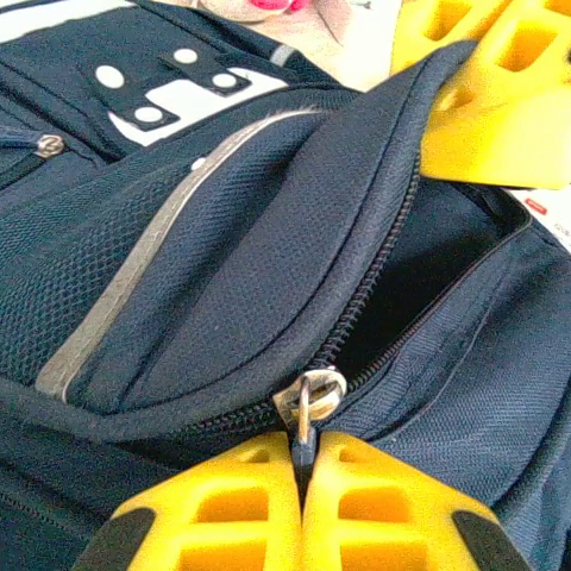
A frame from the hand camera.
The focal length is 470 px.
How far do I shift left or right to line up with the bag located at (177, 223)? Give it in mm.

Left: 28 millimeters.

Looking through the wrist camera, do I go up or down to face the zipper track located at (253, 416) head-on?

Up.

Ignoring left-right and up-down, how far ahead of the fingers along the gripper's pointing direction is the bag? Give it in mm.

30 millimeters.

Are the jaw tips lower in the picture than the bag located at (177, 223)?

Yes.

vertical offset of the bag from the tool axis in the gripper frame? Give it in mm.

Up: 40 millimeters.

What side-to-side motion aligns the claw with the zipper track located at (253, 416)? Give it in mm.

Left: 9 millimeters.

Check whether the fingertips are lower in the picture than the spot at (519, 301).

Yes.

